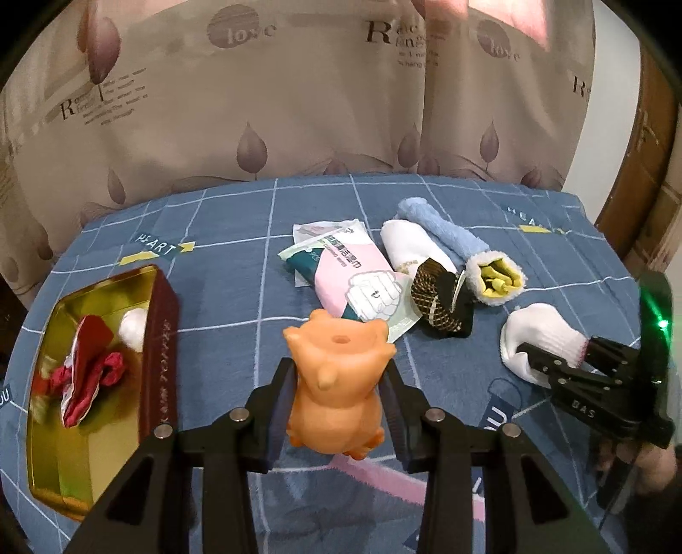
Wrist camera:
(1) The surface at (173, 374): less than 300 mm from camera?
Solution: yes
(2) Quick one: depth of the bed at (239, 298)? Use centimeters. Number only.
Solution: 24.3
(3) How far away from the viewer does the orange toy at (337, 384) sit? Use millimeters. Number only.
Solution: 103
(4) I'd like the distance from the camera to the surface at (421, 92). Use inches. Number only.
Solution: 11.2
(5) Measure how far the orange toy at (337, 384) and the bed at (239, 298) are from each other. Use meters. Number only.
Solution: 0.172
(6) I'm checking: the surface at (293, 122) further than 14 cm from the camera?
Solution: yes
